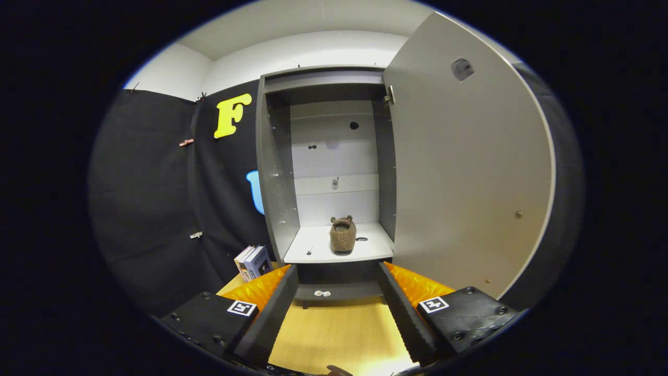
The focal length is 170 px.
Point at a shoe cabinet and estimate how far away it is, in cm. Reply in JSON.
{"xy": [274, 172], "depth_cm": 45.2}
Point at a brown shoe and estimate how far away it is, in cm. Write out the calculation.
Position in the image: (343, 235)
Edges: (330, 234), (356, 234)
Size in the image = 356 - 330 = 26 px
True size ≈ 7.6 cm
Depth = focal length × true size / size in the image = 170 × 7.6 / 26 = 49.7 cm
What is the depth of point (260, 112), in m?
0.35
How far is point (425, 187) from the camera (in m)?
0.28
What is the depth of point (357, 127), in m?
0.64
